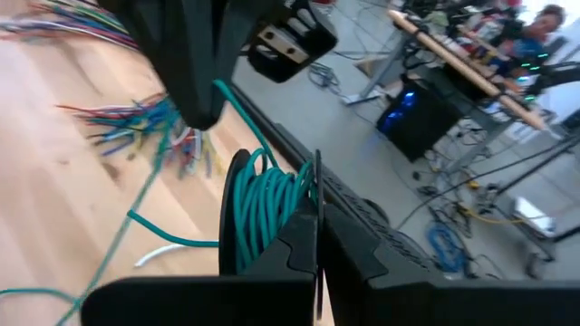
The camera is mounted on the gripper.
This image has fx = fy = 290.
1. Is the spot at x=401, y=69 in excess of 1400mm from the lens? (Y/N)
Y
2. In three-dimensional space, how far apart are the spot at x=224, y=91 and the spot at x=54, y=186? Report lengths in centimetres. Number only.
26.2
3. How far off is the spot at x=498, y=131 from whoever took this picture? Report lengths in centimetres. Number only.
212.0
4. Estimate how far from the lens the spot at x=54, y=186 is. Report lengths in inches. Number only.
10.9
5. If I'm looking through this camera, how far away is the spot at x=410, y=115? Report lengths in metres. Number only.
2.294
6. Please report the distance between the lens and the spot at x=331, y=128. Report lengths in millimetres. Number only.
2158
